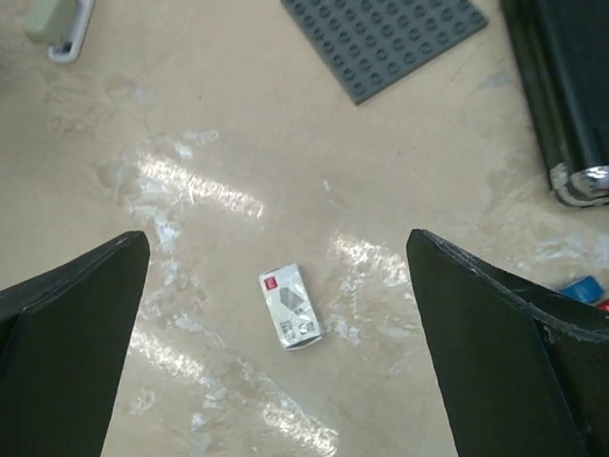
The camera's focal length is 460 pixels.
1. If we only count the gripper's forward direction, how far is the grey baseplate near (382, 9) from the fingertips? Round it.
28 cm
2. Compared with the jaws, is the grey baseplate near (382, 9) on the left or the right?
right
